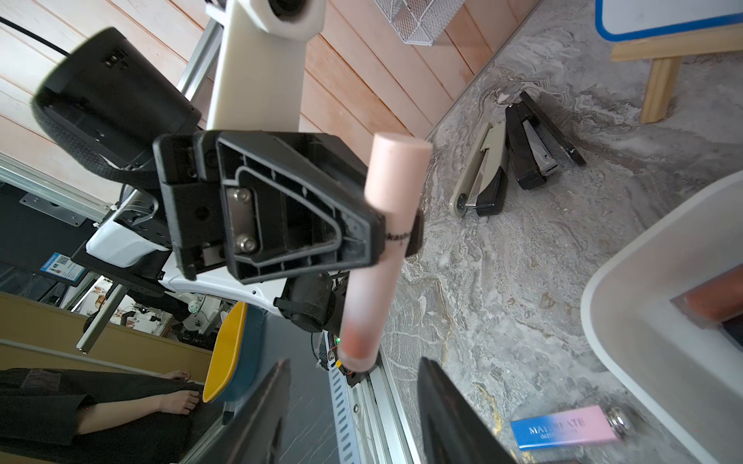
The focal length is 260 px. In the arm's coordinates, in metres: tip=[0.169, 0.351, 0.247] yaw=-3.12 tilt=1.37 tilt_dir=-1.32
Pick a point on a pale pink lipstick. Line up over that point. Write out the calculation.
Pale pink lipstick: at (391, 177)
Going straight down, the gripper lands at: (579, 454)
Error right in the image ≈ 0.051 m (measured in the arm's xy plane; from this camera angle, the point appears left of the landing spot)
Error up in the image ≈ 0.032 m
Image right, in the arm's axes = (cos(yaw), sin(yaw)) = (cos(-3.12), sin(-3.12)) = (-1.000, -0.022)
Image up, in the arm's axes = (-sin(yaw), cos(yaw)) = (0.022, -1.000)
Move = error right × image right + error up × image up = 0.051 × (-1.000, -0.022) + 0.032 × (0.022, -1.000) = (-0.050, -0.033) m
New position = tip + move = (0.169, 0.351) + (-0.050, -0.033) = (0.119, 0.318) m
Length of the move = √((-0.050)² + (-0.033)²) = 0.060 m
Lined up before moving (within 0.02 m)? 0.060 ≥ 0.02, so no
